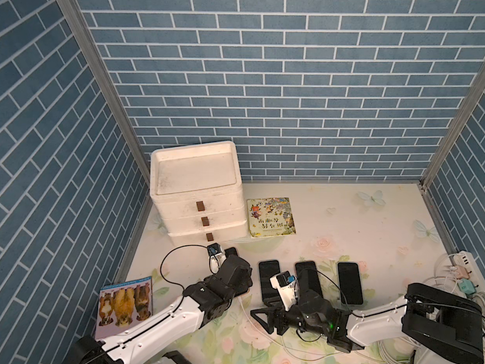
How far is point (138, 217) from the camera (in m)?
1.172
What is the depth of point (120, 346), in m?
0.445
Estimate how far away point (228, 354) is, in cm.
80.3
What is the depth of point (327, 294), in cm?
92.2
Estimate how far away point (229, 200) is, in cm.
89.1
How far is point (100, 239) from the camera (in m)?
0.904
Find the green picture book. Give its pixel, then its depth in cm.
(271, 216), 111.4 cm
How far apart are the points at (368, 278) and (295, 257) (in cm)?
25.1
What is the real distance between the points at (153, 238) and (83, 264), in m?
0.260
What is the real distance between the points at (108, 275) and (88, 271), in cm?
11.1
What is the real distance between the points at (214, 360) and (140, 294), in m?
0.317
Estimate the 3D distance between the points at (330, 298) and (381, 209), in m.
0.448
